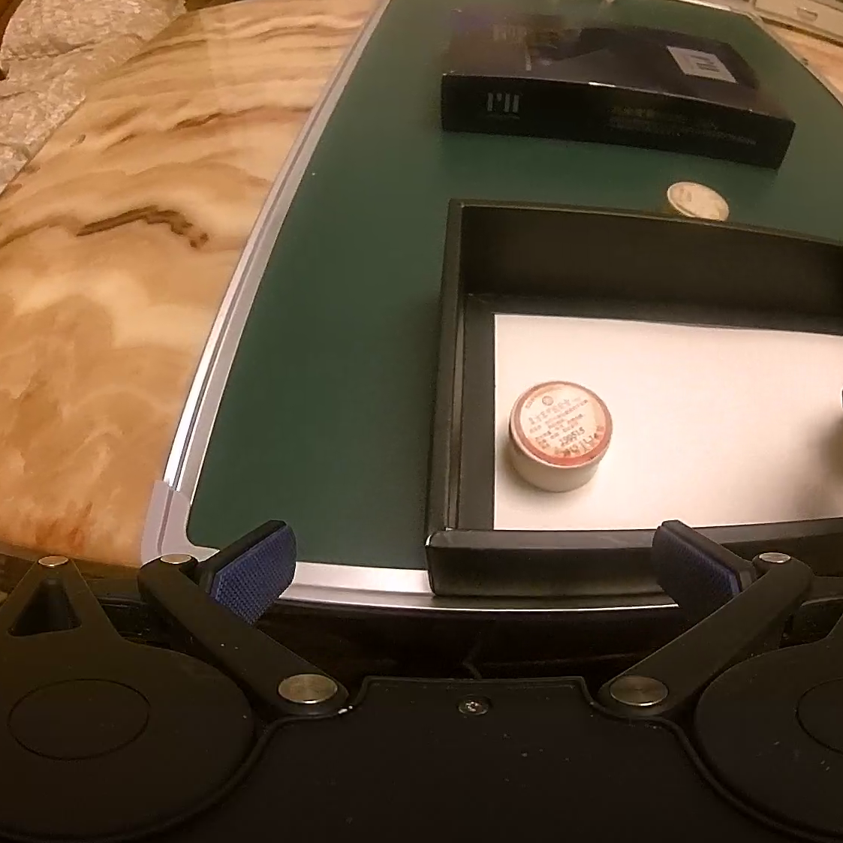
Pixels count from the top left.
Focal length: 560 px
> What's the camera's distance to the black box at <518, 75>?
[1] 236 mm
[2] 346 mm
2
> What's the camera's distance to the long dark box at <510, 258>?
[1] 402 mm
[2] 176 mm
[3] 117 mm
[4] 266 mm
4
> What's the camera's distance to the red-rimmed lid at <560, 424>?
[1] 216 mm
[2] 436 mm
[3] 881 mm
1
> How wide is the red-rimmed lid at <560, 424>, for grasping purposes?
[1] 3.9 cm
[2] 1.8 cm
1
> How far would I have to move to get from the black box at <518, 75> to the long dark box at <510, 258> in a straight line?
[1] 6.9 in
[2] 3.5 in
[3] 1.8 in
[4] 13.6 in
1
